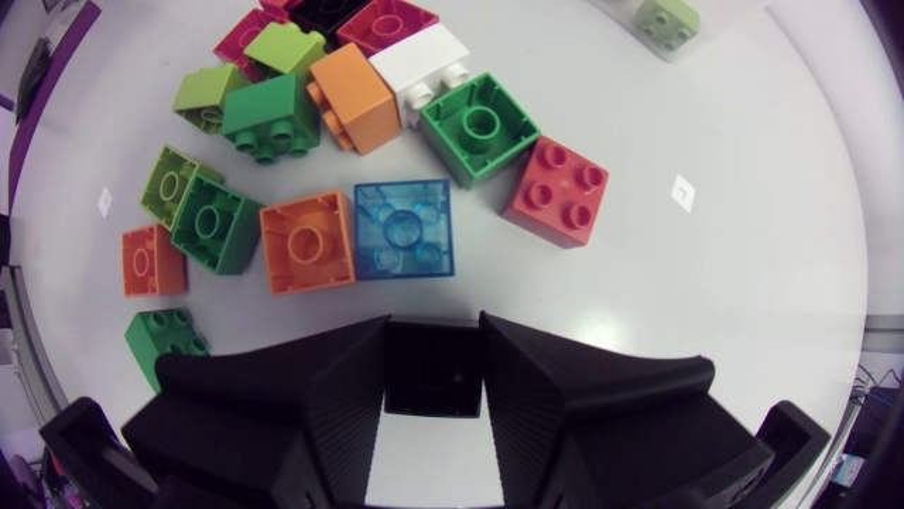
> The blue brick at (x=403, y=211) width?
1.2 in
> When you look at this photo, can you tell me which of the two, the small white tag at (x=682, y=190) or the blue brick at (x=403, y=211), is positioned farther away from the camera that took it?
the small white tag
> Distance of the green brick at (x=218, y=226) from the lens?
4.0 in
